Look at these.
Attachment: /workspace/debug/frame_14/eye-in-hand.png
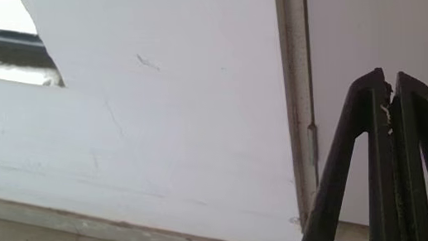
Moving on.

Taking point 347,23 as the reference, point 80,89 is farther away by 0.26 m.
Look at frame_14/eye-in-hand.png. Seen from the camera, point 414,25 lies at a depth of 0.69 m.
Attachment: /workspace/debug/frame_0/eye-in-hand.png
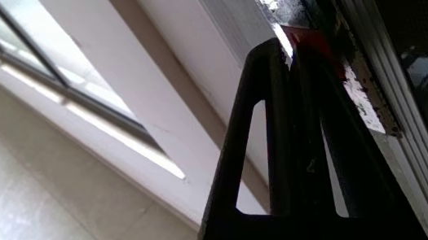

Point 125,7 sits 0.83 m from the camera.
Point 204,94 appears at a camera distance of 0.94 m.
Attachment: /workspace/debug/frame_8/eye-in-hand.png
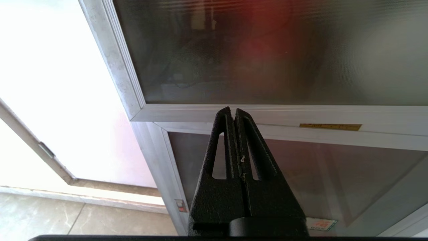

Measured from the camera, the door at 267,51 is 0.25 m away.
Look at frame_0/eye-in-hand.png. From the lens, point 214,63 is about 0.81 m away.
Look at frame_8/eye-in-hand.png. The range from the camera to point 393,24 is 0.23 m.
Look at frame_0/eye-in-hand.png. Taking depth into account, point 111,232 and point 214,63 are 1.60 m apart.
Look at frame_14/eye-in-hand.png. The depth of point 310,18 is 0.75 m.
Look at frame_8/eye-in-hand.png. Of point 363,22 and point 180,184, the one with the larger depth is point 180,184.
